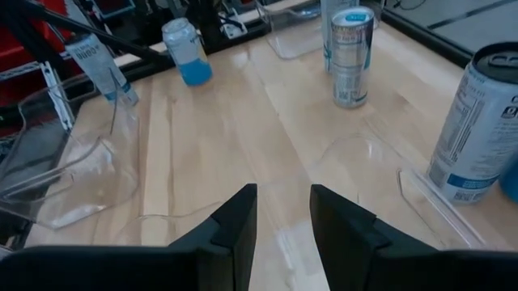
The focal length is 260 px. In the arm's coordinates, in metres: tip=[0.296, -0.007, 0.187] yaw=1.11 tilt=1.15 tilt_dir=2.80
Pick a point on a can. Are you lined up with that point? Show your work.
Can: pixel (475, 121)
Spot straight below the gripper: below the picture
Gap right in the picture ≈ 0.142 m
Gap up in the picture ≈ 0.095 m
Picture right, in the arm's axes = (cos(yaw), sin(yaw)) = (cos(1.11), sin(1.11)) = (0.445, 0.896)
Picture up, in the arm's axes = (-sin(yaw), cos(yaw)) = (-0.896, 0.445)
Move = gap right × picture right + gap up × picture up = 0.142 × (0.445, 0.896) + 0.095 × (-0.896, 0.445) = (-0.022, 0.170) m
Goal = tip + move = (0.296, -0.007) + (-0.022, 0.170) = (0.274, 0.163) m
Length of the move = √((-0.022)² + 0.170²) = 0.171 m
Lined up (within 0.02 m)? 0.171 ≥ 0.02, so no
